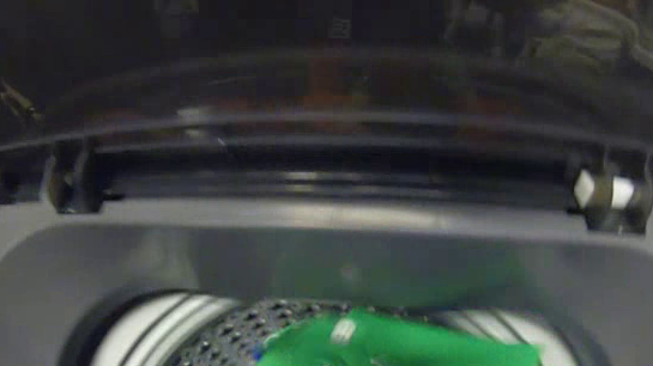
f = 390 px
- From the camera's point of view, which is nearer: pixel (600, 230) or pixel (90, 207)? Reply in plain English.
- Should be pixel (600, 230).
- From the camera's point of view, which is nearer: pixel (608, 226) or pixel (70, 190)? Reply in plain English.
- Should be pixel (608, 226).
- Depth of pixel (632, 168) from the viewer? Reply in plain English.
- Close to 11.3 centimeters.
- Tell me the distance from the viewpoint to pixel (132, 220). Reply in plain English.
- I'd say 13.9 centimeters.
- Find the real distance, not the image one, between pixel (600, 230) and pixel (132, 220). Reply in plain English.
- It's about 17.6 centimeters.
